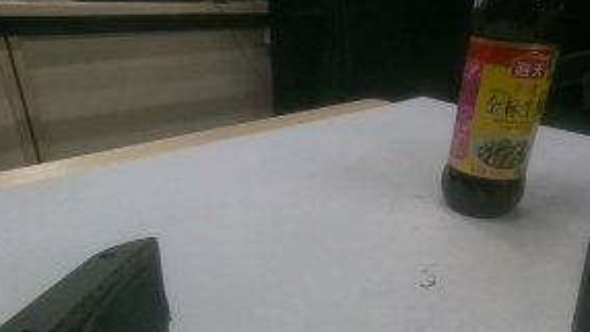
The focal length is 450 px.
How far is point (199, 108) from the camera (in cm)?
173.5
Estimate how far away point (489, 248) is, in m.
0.319
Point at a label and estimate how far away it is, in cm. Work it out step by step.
Location: (510, 67)
Edges: (487, 178), (514, 44)
Span in pixels = √((514 − 487)² + (178 − 44)²) = 137 px
Real span ≈ 9.5 cm
Depth = focal length × real span ÷ span in pixels = 450 × 9.5 ÷ 137 = 31.2 cm
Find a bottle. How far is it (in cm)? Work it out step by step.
Location: (516, 5)
Edges: (462, 88), (543, 103)
Span in pixels = √((543 − 462)² + (103 − 88)²) = 82 px
Real span ≈ 5.7 cm
Depth = focal length × real span ÷ span in pixels = 450 × 5.7 ÷ 82 = 31.3 cm
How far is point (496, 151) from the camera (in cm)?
33.2
